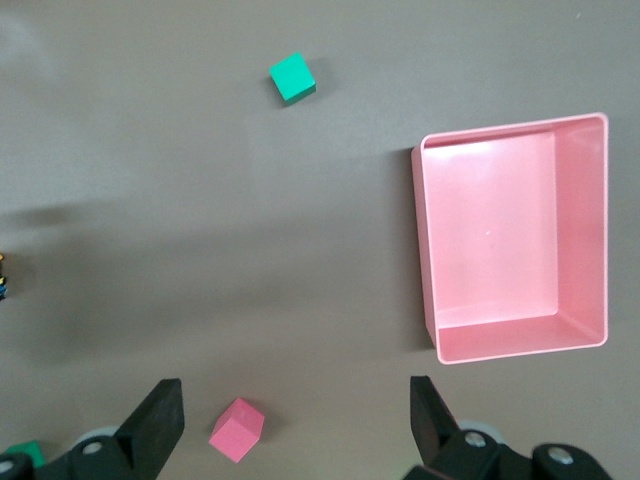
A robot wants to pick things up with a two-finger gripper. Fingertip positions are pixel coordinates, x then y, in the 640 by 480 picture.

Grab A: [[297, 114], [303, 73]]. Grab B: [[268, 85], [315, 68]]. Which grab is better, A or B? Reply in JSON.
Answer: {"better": "B", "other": "finger_hits_object"}

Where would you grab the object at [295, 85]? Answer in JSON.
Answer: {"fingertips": [[273, 93], [314, 69]]}

